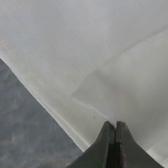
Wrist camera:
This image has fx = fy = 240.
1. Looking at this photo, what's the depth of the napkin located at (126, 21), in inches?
The napkin located at (126, 21) appears at a camera distance of 6.6 inches.
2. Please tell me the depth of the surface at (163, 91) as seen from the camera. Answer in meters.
The distance from the camera to the surface at (163, 91) is 0.165 meters.
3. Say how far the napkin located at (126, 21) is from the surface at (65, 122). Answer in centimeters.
As the crow flies, the napkin located at (126, 21) to the surface at (65, 122) is 9.9 centimeters.
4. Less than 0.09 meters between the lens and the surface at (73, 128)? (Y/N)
N.
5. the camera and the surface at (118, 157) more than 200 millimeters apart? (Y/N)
N.
